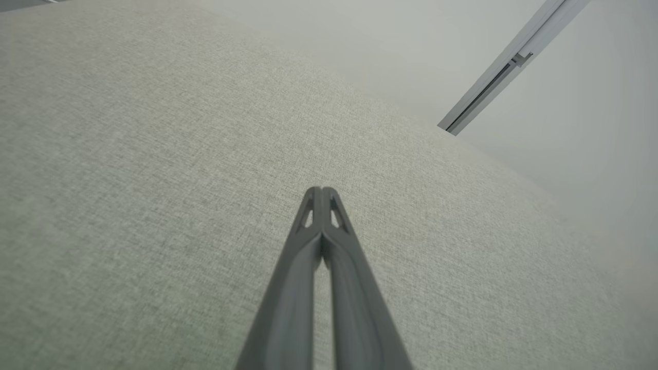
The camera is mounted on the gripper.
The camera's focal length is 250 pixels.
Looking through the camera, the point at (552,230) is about eleven inches away.
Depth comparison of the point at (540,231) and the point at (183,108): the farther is the point at (540,231).
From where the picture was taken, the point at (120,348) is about four inches away.
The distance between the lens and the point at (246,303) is five inches.
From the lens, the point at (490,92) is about twenty-five inches away.
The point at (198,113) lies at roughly eight inches from the camera.
